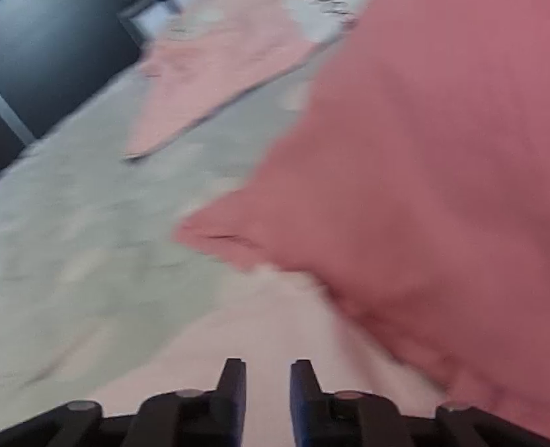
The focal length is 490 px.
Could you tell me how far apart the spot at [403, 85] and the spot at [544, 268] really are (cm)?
I get 10.9 cm.
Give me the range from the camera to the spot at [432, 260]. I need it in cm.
20.9 cm.
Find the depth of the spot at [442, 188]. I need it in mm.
Close to 200 mm.
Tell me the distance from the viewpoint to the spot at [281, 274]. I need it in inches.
That's 11.8 in.
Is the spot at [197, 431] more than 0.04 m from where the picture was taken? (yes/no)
Yes
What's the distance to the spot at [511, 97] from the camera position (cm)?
16.2 cm.
